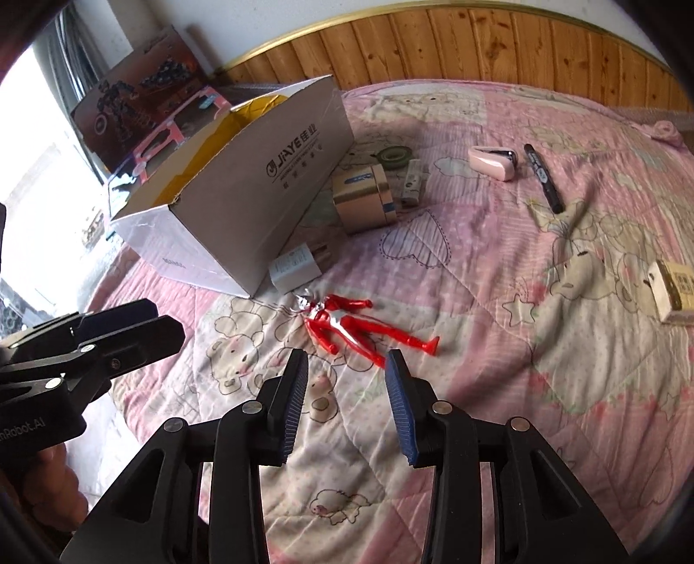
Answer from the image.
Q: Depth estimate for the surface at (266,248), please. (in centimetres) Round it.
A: ~25 centimetres.
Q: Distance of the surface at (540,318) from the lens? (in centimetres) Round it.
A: ~15 centimetres.
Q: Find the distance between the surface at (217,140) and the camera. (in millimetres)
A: ~393 millimetres.
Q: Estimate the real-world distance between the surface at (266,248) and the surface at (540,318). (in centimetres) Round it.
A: ~24 centimetres.
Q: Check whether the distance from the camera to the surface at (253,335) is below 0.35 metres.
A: Yes.
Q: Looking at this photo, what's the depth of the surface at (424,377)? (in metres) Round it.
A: ~0.16 metres.
